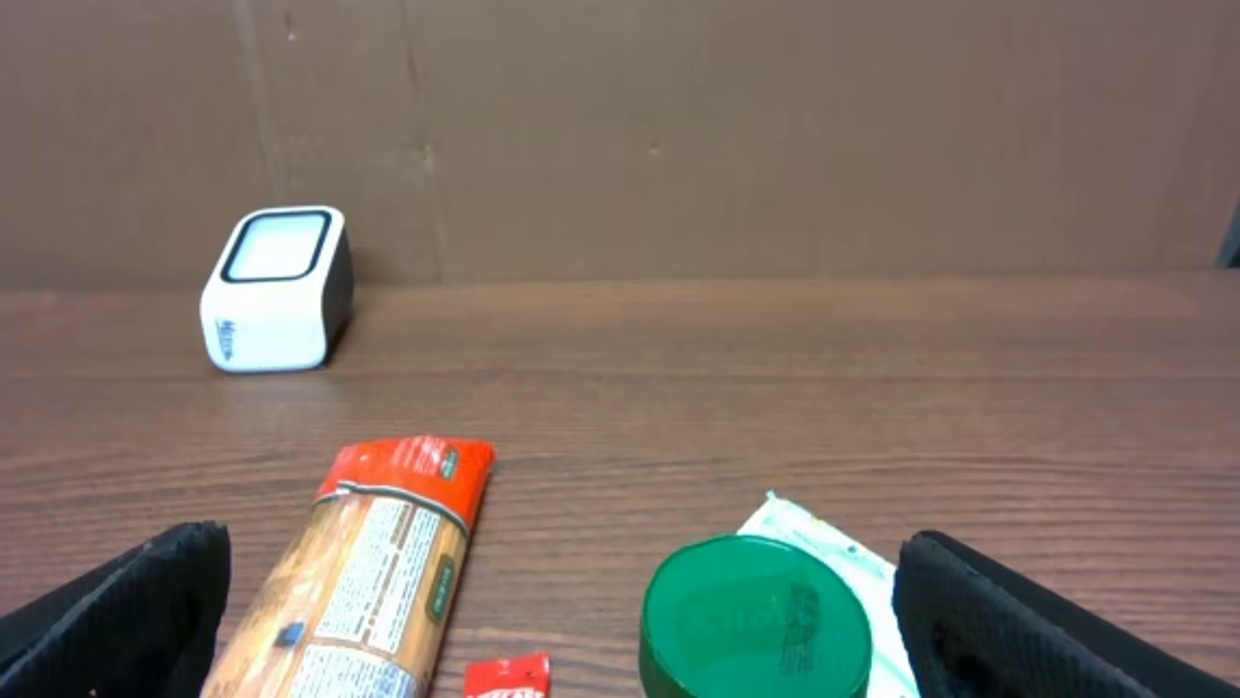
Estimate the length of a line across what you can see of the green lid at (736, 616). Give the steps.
True size ≈ 6.2 cm
Endpoints: (642, 616), (863, 616)
Apparent size = 863 - 642 = 221 px
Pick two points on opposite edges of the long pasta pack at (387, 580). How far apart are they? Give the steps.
True size ≈ 7.6 cm
Endpoints: (286, 552), (451, 599)
Apparent size = √((451 - 286)² + (599 - 552)²) = 172 px
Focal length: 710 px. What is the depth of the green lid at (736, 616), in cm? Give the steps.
Distance = focal length · true size / apparent size = 710 · 6.2 / 221 = 19.9 cm
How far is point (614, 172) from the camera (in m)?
0.601
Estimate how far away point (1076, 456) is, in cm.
38.2
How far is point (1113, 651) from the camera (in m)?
0.061
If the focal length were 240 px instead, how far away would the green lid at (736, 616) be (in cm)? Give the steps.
Distance = focal length · true size / apparent size = 240 · 6.2 / 221 = 6.7 cm
